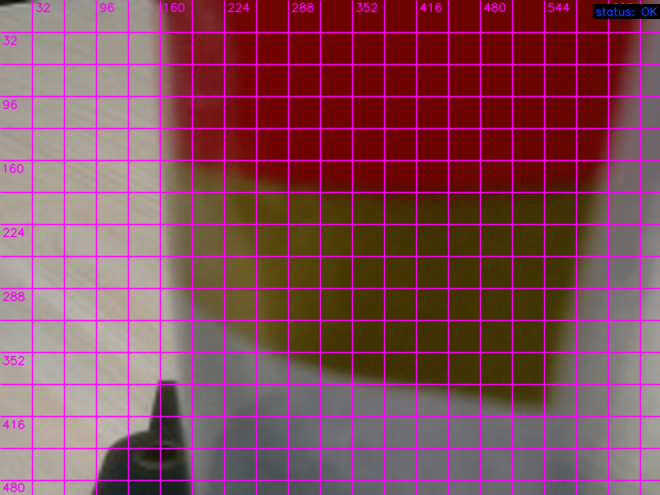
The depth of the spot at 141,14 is 0.583 meters.
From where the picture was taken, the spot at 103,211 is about 0.305 meters away.
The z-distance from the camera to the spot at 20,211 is 0.298 meters.
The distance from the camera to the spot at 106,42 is 0.510 meters.
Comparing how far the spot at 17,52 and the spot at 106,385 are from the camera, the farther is the spot at 17,52.
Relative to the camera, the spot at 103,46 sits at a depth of 0.505 meters.
